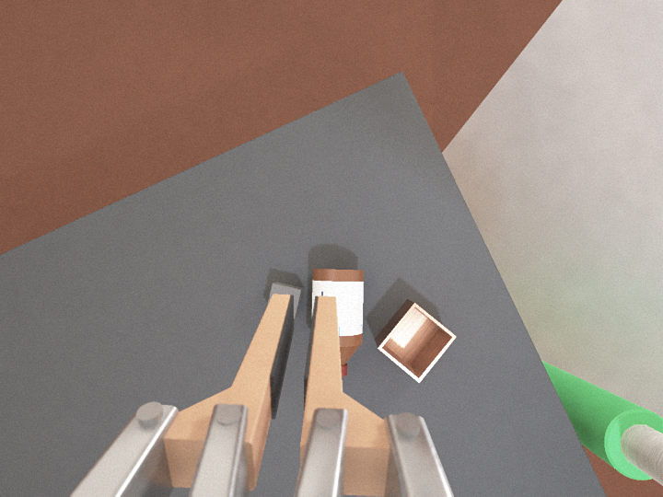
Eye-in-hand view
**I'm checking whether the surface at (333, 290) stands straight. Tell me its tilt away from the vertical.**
83°

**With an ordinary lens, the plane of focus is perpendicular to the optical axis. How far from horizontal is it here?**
4°

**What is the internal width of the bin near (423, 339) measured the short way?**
5.8 cm

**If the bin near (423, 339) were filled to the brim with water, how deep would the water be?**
5.9 cm

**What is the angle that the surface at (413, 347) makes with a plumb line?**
90°

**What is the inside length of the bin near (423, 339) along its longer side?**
6.6 cm

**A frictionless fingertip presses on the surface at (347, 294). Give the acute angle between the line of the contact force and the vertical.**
24°

